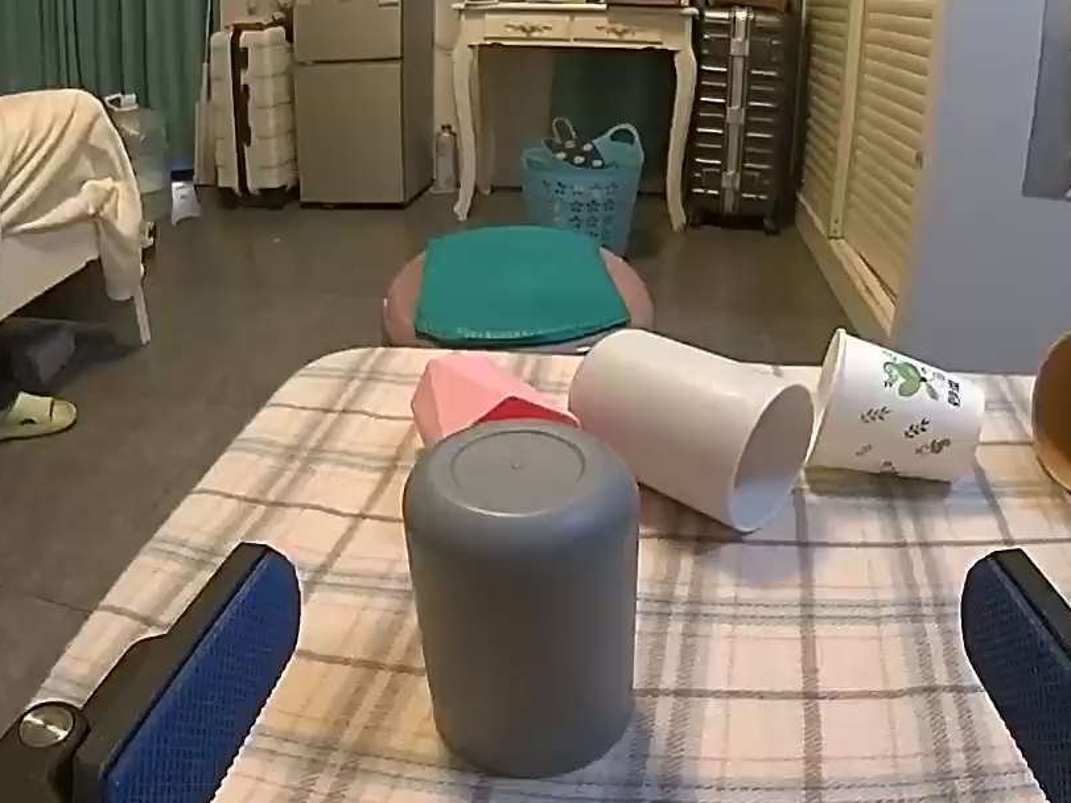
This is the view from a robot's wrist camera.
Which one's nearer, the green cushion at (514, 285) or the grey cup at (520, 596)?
the grey cup
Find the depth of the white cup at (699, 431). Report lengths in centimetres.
34.7 centimetres
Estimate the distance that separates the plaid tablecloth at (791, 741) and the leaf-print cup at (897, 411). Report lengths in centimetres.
17.8 centimetres
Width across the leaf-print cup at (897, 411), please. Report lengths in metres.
0.059 metres
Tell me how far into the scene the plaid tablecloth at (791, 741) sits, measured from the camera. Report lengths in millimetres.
252 millimetres
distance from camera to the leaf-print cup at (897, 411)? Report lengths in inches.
14.9 inches
